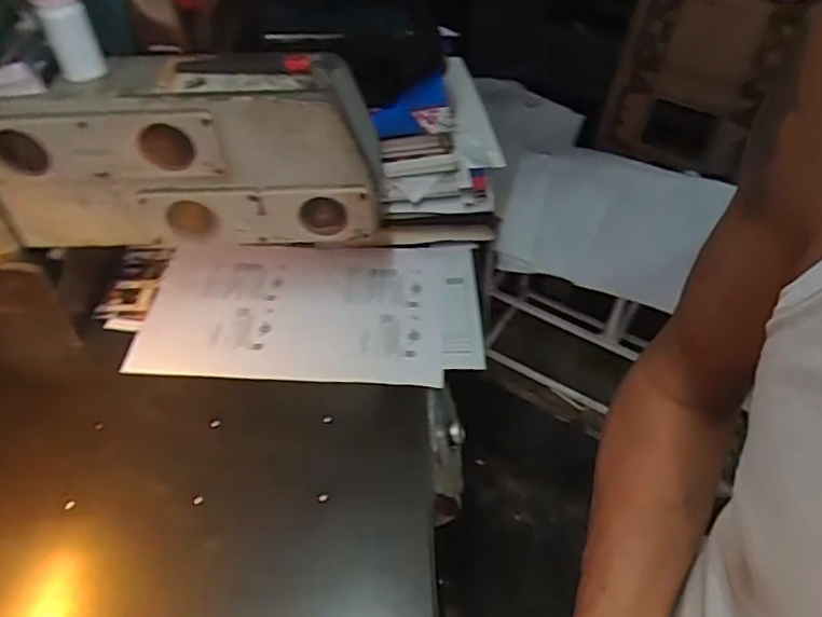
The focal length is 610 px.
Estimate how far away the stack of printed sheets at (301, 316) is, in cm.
73.4
